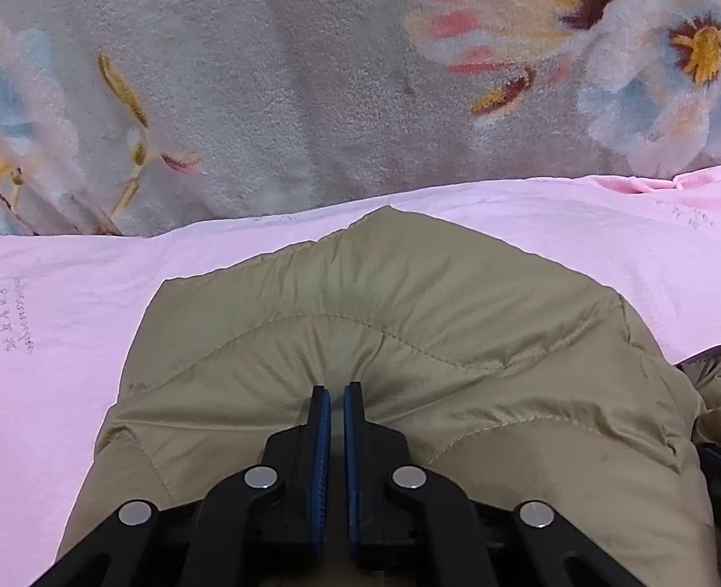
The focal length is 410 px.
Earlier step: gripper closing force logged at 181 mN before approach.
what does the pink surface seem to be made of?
looks like thin woven cloth
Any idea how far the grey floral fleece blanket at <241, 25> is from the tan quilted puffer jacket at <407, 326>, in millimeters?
218 mm.
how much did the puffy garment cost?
can't tell from a photo
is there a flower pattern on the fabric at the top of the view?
yes, there is
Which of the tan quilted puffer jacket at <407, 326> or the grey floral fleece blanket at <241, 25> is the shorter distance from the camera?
The tan quilted puffer jacket.
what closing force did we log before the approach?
181 mN
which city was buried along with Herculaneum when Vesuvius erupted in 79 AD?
Pompeii
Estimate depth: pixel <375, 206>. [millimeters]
284 mm.
